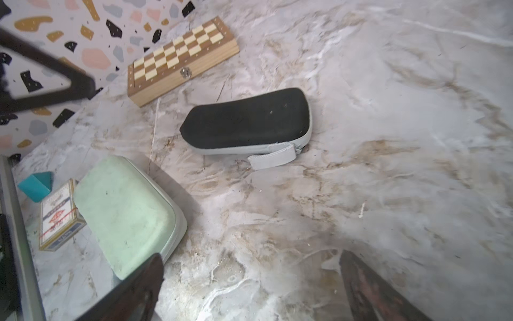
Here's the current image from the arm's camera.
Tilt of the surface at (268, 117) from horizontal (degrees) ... 2 deg
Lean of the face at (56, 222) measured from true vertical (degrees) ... 88 deg
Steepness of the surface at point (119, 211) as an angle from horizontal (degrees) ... 2 deg
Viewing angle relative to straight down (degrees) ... 33 deg
